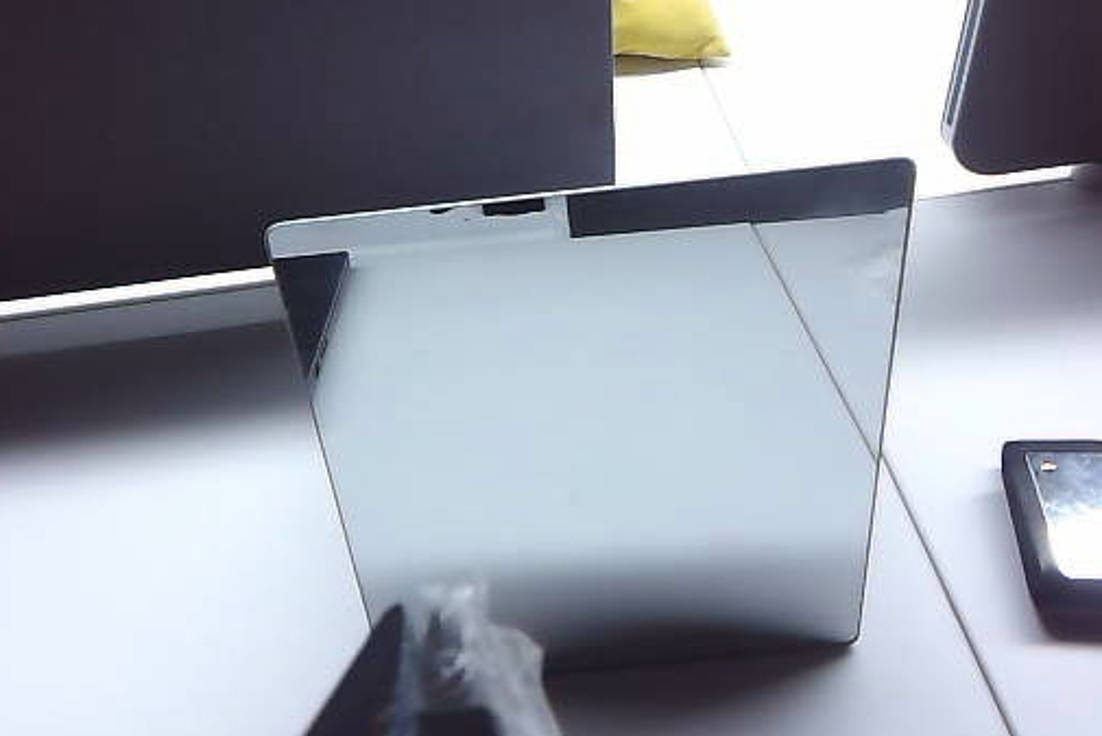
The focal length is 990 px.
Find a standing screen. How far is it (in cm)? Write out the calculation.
Position in the image: (612, 402)
Opposite edges: (326, 459), (886, 401)
Span in the image = √((886 - 326)² + (459 - 401)²) = 563 px
Real span ≈ 19.4 cm
Depth = focal length × real span / span in the image = 990 × 19.4 / 563 = 34.1 cm
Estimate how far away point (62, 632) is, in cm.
45.8
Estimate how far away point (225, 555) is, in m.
0.48
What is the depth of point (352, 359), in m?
0.32
